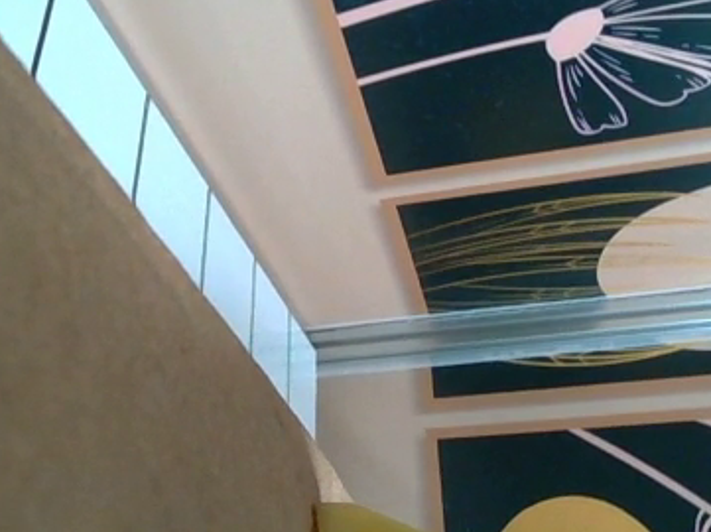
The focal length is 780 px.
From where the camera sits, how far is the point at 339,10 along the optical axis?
0.453 meters

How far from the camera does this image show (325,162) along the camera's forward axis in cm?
58.2

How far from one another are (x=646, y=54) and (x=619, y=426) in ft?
1.306

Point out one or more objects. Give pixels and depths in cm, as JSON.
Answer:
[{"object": "aluminium post", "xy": [601, 316], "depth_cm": 79.6}]

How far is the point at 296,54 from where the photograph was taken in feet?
1.576

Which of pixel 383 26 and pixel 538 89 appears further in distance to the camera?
pixel 538 89

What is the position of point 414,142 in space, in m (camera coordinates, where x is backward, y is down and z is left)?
(-0.566, -0.088, -0.041)

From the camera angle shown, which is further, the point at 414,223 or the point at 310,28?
the point at 414,223

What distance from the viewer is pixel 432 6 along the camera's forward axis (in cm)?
45.5

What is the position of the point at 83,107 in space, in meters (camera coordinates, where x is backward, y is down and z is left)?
(-0.368, -0.077, 0.132)

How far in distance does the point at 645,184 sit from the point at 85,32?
437mm

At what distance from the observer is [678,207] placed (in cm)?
65.3

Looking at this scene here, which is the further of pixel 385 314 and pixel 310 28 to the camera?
pixel 385 314

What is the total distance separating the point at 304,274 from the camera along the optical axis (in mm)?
733

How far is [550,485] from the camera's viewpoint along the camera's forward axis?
2.477 ft

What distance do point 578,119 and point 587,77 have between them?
4.1cm

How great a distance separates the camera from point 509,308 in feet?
2.640

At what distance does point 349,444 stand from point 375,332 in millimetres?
119
